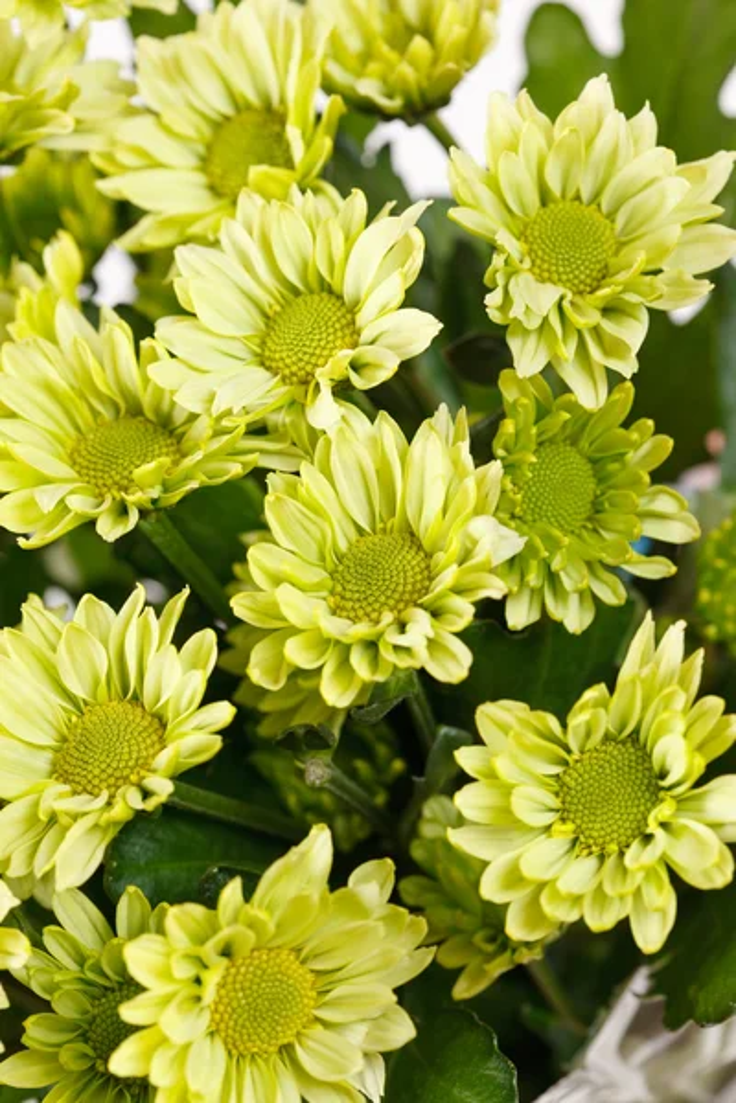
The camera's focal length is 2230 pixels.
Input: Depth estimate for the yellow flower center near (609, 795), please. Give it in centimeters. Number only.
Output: 39.9
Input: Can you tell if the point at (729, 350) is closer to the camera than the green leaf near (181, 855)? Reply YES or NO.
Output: NO
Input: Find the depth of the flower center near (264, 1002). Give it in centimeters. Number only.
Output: 38.6
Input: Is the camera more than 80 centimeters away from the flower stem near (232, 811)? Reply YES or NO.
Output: NO
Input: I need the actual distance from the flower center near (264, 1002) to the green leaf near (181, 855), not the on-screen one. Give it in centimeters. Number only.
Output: 5.0
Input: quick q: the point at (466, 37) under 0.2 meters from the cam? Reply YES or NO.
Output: NO
